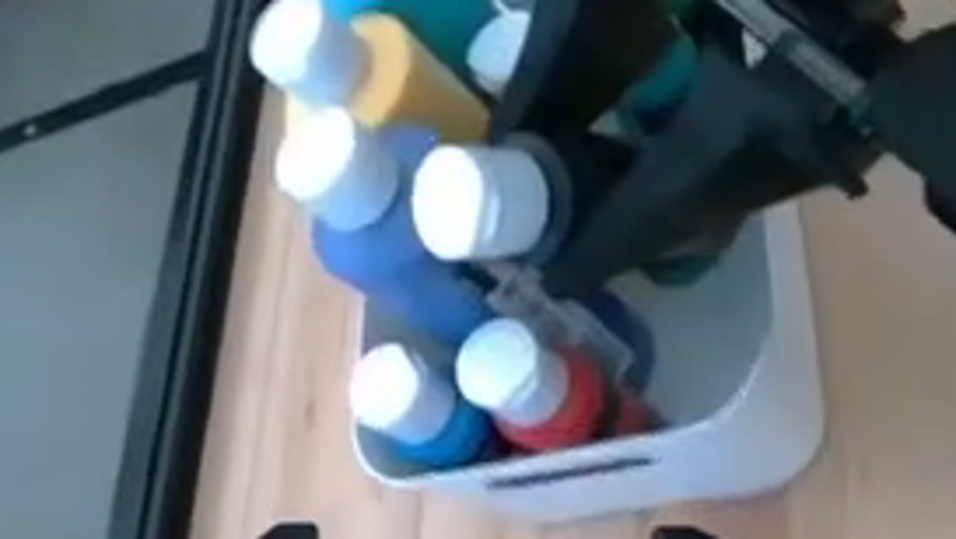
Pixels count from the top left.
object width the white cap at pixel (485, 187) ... 3.4 centimeters
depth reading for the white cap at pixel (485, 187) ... 27.4 centimeters
